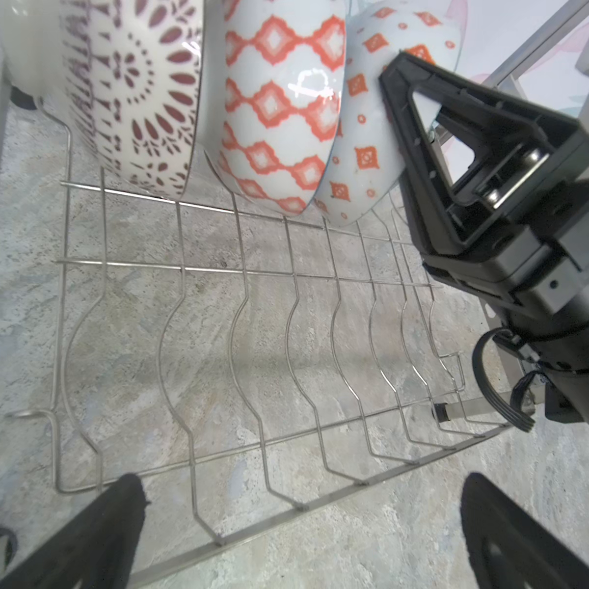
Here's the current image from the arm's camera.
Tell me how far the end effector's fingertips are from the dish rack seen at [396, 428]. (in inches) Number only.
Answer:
8.0
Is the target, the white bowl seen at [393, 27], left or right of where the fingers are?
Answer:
right
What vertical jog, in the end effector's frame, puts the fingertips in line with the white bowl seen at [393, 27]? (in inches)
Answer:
up 4.9
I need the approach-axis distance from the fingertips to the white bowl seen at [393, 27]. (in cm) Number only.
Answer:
12.2
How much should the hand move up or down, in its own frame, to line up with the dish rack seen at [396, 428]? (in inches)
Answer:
down 4.9
